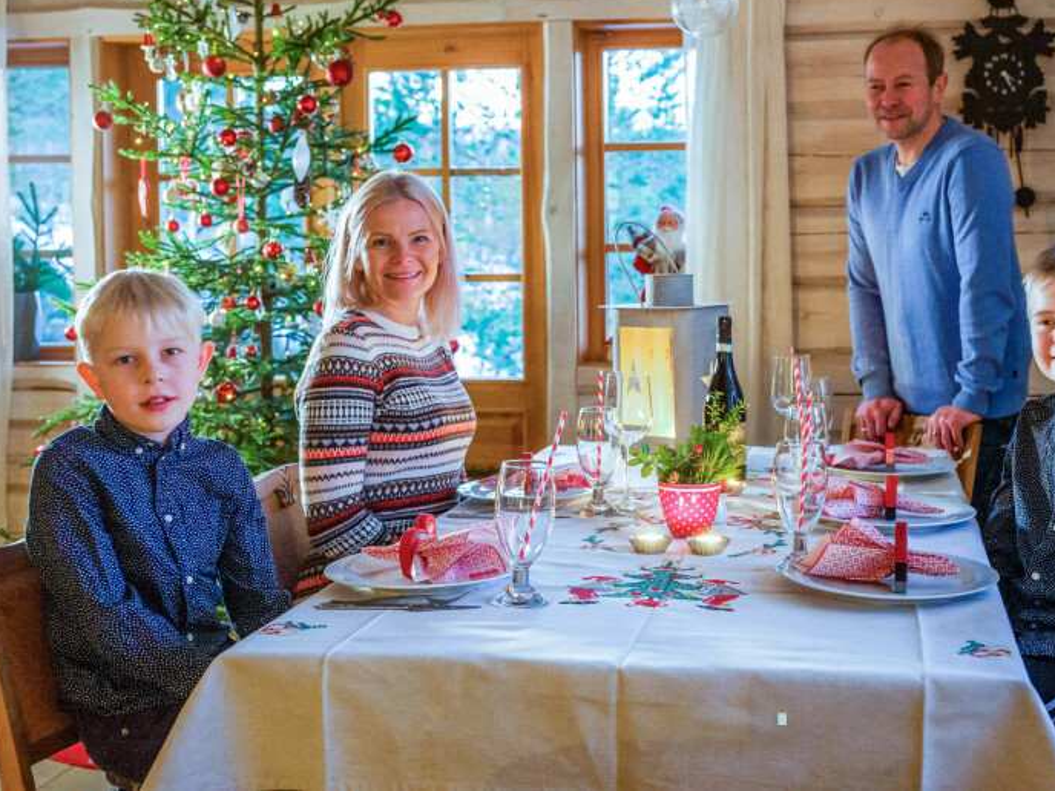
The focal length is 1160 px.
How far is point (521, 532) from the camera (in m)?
1.534
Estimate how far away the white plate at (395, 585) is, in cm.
162.2
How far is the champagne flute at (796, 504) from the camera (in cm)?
172.1
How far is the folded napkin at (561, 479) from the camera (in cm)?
235.7
